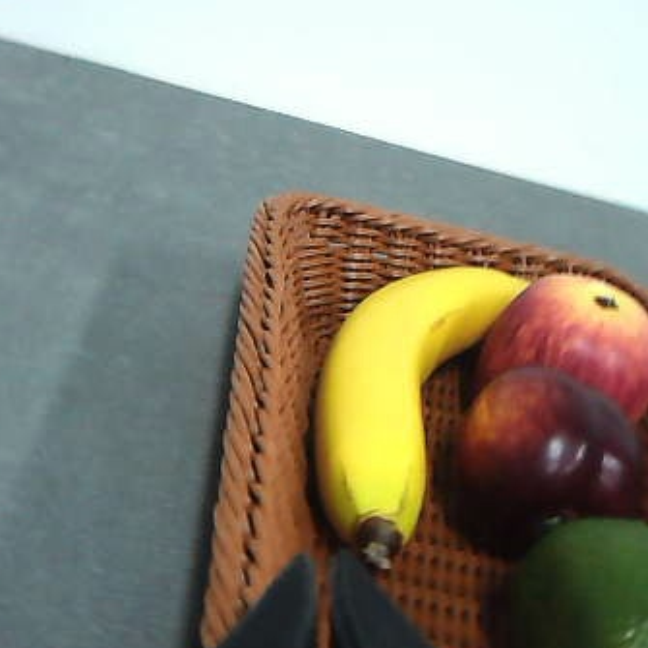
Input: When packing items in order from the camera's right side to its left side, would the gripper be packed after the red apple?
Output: yes
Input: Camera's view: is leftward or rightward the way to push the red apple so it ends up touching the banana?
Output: leftward
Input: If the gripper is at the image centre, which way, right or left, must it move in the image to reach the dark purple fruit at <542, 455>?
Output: right
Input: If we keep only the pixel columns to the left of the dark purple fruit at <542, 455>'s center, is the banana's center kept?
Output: yes
